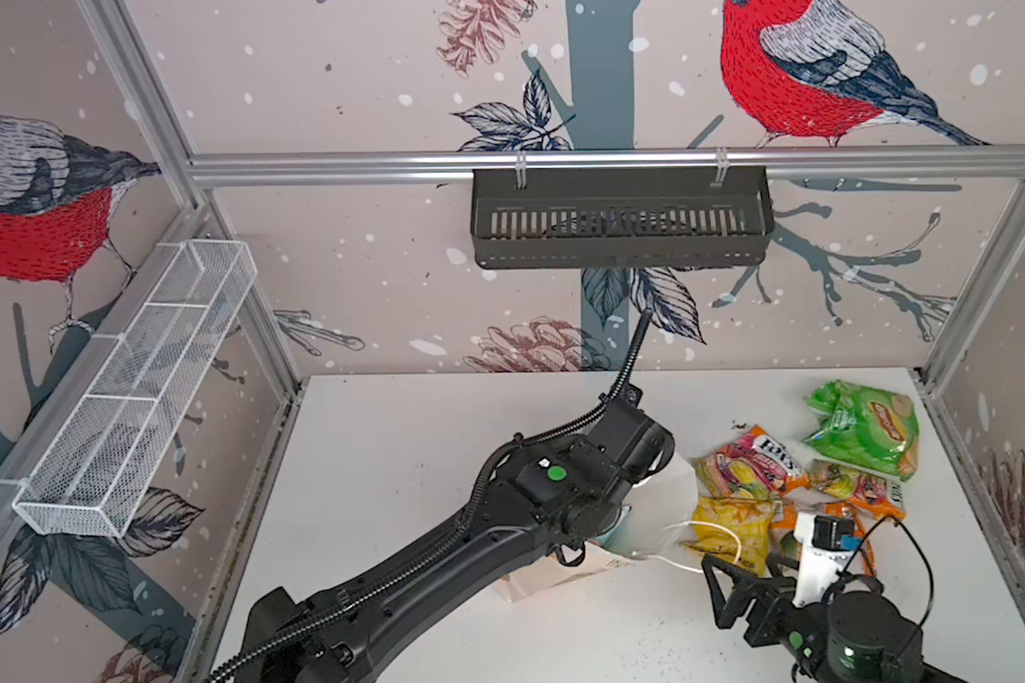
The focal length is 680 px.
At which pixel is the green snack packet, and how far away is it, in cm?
(875, 426), 104.3 cm
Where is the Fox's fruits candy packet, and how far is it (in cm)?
(758, 464), 106.2 cm
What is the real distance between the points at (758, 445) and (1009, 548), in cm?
41.6
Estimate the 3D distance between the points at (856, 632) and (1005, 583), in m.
0.582
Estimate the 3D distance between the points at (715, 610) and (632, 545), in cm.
24.7
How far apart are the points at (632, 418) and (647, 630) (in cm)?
43.1
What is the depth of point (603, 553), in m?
0.747
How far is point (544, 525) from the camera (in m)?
0.524
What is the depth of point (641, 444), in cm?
60.5
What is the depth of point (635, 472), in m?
0.616
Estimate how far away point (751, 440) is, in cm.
110.6
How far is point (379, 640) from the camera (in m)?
0.447
